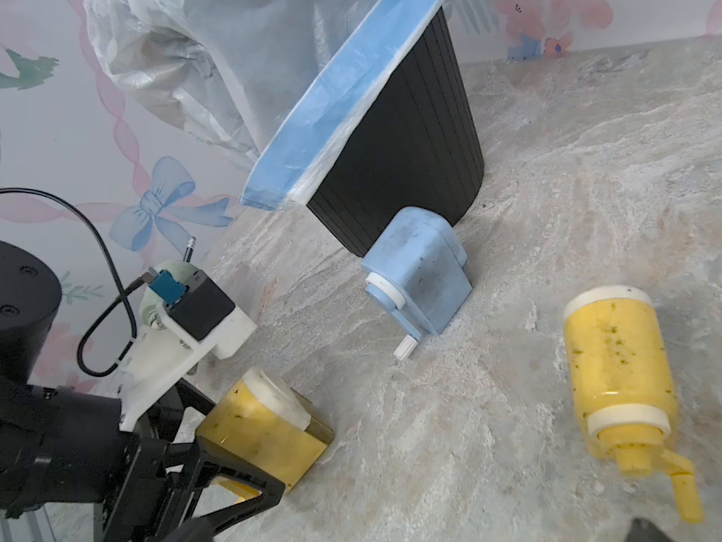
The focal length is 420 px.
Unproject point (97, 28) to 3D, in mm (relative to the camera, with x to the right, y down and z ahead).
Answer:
(-168, -146, 317)

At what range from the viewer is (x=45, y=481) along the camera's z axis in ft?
0.791

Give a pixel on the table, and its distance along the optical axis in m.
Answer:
(697, 251), 0.270 m

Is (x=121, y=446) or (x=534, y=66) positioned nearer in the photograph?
(x=121, y=446)

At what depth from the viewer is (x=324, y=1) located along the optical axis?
0.265 meters

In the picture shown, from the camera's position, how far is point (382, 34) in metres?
0.263

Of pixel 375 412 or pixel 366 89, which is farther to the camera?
pixel 375 412

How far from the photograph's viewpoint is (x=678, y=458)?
0.592ft

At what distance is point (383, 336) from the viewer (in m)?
0.386

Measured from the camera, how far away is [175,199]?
71.0 cm

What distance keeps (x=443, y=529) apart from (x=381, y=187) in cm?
25.0

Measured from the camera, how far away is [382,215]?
0.392 m

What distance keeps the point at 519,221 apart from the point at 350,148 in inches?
6.45

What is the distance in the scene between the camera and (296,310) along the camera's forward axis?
47.6 cm

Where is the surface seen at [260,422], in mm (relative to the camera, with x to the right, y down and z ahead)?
(-70, 102, 311)

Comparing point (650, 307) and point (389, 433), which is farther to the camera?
point (389, 433)

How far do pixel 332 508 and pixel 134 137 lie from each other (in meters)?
0.566

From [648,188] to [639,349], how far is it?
0.668 ft
